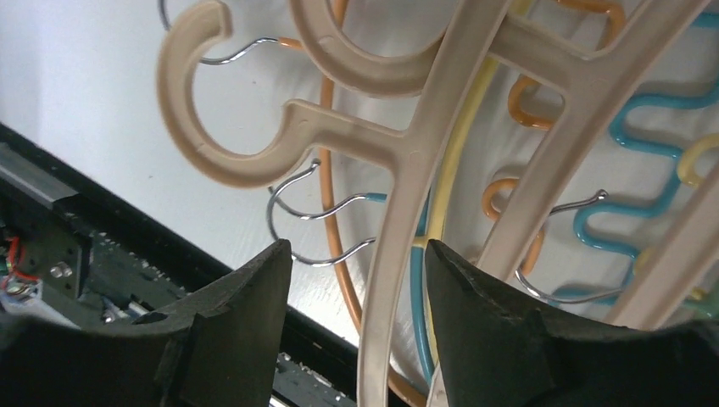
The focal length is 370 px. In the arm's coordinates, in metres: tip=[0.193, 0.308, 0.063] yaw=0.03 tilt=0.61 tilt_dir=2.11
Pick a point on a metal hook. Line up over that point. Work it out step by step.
Metal hook: pixel (575, 205)
Going straight down, the gripper lands at: (390, 202)
Error right in the picture ~ 0.087 m
Error up in the picture ~ 0.008 m
Picture right, in the arm's axes = (cos(yaw), sin(yaw)) = (cos(0.03), sin(0.03)) = (1.000, 0.030)
Picture up, in the arm's axes = (-sin(yaw), cos(yaw)) = (-0.030, 1.000)
Move = error right * picture right + error up * picture up = 0.087 * (1.000, 0.030) + 0.008 * (-0.030, 1.000) = (0.087, 0.011) m
Target = tip + move = (0.193, 0.308) + (0.087, 0.011) = (0.280, 0.319) m
Distance to move = sqrt(0.087**2 + 0.011**2) = 0.088 m
Lined up to begin with (within 0.02 m)? 0.088 >= 0.02, so no
